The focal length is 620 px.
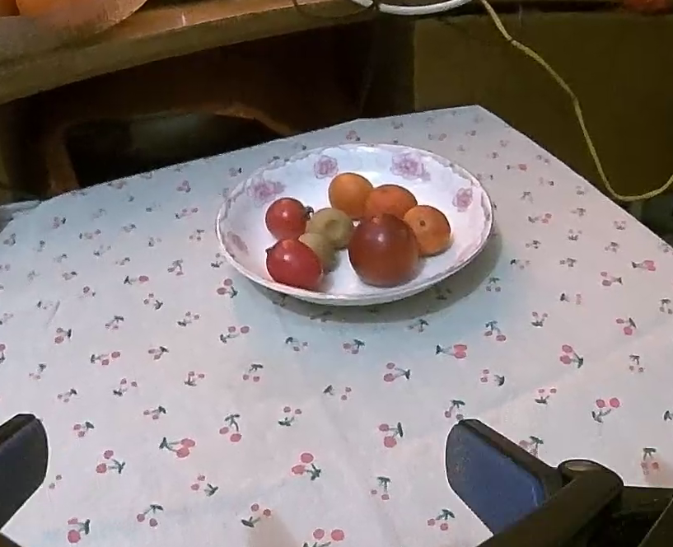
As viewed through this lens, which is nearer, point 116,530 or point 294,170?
point 116,530

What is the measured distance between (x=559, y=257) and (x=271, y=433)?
22.8cm

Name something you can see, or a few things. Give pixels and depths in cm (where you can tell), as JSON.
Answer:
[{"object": "white flowered plate", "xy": [464, 236]}, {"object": "cherry-print tablecloth", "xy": [241, 393], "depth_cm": 32.4}, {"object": "glass dish", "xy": [27, 26]}]

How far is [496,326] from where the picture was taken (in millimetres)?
351

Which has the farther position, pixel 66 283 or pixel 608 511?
pixel 66 283

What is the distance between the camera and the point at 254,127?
1.935ft

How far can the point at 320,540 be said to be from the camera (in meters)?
0.250

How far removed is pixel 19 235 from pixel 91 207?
68 millimetres

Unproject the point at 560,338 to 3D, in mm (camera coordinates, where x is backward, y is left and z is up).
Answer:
(-339, -131, -37)

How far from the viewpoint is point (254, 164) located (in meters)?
0.532

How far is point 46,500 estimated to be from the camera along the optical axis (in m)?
0.263

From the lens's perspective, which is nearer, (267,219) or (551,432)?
(551,432)

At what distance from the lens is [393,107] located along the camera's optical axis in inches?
24.71

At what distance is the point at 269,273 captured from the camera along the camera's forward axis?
36.4 cm

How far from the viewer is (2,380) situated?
1.088 feet

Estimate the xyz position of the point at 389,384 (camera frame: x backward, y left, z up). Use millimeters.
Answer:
(-324, -29, -59)

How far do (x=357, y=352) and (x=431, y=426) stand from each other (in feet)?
0.221

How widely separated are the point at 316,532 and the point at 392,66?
18.96 inches
